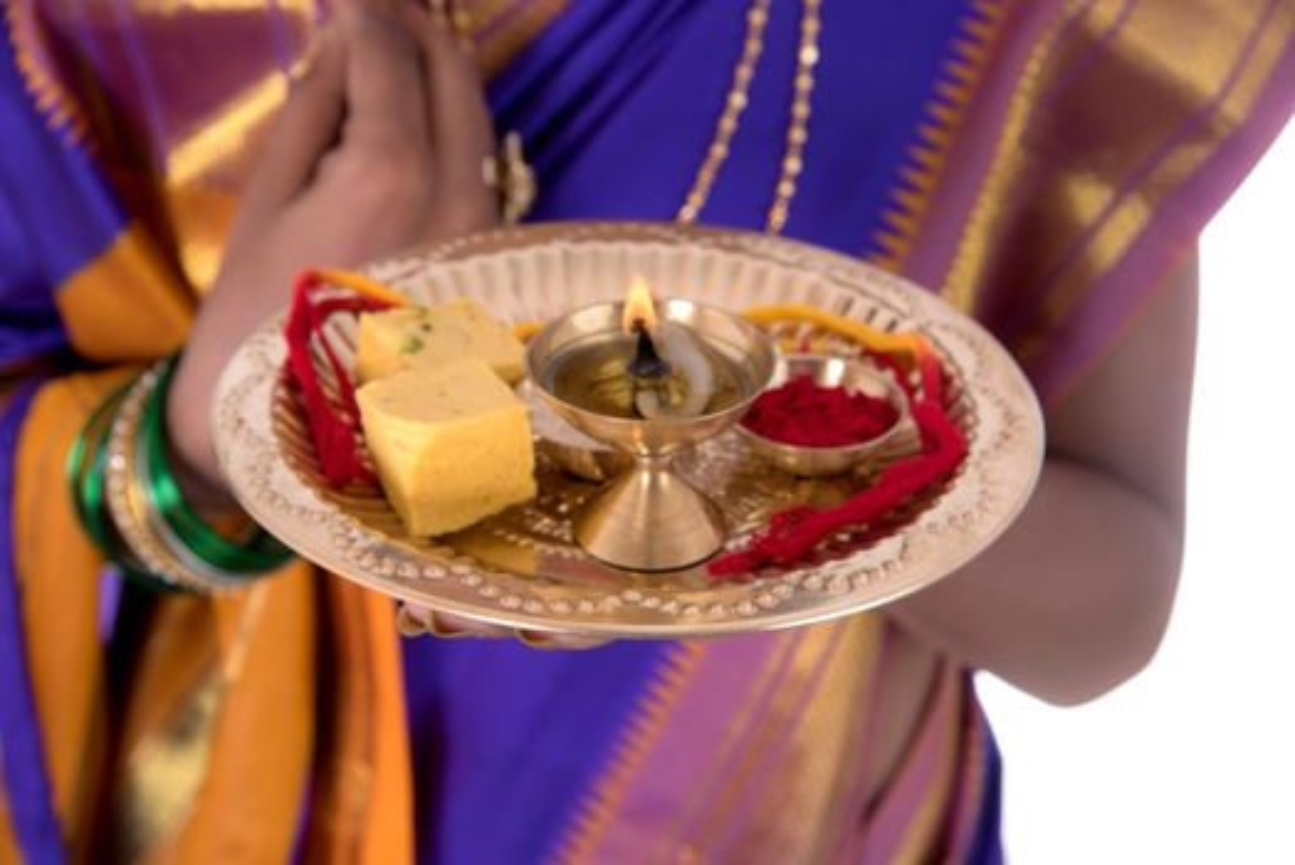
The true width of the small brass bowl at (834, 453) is 4.2 cm.
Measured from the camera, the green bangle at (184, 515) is 64.5 cm away.
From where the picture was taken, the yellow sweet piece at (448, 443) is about 49.5 cm away.
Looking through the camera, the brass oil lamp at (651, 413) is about 49.8 cm away.
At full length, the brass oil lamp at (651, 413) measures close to 7.4 cm.
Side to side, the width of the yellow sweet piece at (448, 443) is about 4.1 cm.
